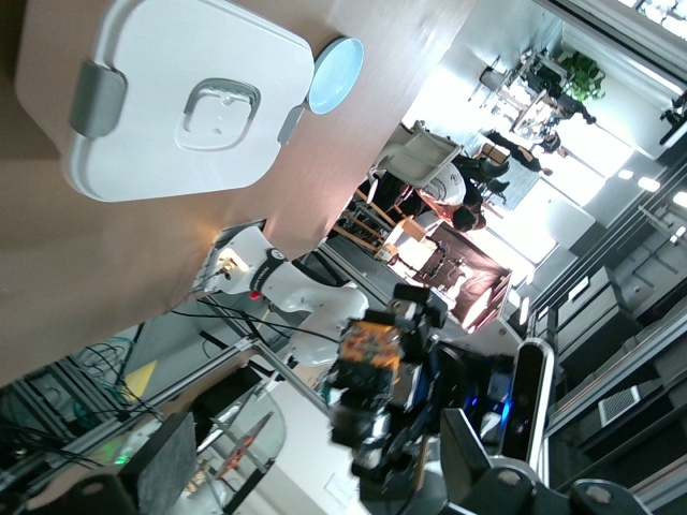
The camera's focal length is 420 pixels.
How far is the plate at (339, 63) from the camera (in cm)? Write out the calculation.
True span ≈ 17.8 cm
Edge pixels: (322, 113), (347, 37)
Apparent span = √((347 − 322)² + (113 − 37)²) = 80 px
Depth = focal length × true span / apparent span = 420 × 17.8 / 80 = 93.5 cm
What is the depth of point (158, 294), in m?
0.993
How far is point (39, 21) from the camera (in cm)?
38.7
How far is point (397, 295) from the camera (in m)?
0.334
